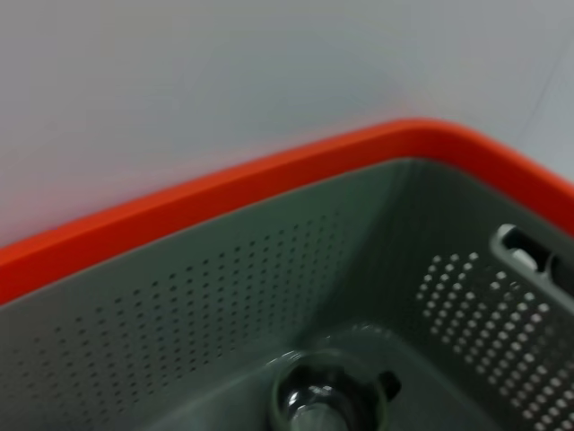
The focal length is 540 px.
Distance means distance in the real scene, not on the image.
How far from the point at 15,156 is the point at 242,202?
0.350 feet

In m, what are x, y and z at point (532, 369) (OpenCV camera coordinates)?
(0.157, 0.094, 0.345)

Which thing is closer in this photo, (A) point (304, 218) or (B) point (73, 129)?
(B) point (73, 129)

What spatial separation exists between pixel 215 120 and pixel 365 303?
0.219 metres

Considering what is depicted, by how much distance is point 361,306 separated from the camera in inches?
16.53

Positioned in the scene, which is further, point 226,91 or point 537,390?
point 537,390

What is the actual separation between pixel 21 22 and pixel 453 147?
23.4 cm

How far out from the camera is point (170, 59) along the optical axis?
223 mm

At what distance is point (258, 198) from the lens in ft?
0.933

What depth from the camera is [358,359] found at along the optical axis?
41.3cm

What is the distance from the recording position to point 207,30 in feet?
0.734

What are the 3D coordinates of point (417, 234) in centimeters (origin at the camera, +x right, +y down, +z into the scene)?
(9.1, 1.1, 36.6)

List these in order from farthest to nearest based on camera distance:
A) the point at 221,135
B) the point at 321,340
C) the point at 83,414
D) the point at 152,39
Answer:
the point at 321,340, the point at 83,414, the point at 221,135, the point at 152,39

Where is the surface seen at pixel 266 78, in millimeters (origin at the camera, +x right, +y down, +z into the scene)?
(-6, -65, 255)

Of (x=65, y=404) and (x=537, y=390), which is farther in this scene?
(x=537, y=390)

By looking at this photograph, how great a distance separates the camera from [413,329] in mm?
414

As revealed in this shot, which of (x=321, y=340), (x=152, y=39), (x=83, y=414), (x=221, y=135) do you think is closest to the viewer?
(x=152, y=39)

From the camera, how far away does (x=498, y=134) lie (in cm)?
40.5

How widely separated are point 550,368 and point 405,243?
114 mm

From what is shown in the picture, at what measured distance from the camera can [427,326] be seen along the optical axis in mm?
401

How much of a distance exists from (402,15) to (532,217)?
0.132 meters

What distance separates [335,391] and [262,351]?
5.9 cm

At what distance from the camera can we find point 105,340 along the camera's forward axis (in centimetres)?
28.3
